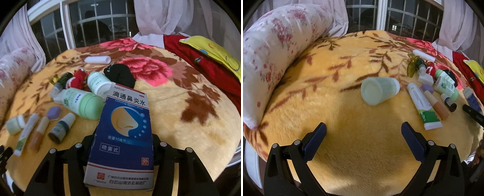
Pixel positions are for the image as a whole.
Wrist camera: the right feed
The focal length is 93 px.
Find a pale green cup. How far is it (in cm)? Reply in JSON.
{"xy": [379, 90], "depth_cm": 12.8}
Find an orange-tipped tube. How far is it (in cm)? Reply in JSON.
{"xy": [436, 104], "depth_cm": 14.7}
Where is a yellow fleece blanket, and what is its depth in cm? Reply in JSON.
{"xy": [336, 114], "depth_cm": 13.0}
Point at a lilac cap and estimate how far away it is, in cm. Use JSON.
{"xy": [427, 88], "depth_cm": 19.3}
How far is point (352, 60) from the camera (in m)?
0.26
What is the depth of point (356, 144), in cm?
10.4
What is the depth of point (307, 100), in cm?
14.7
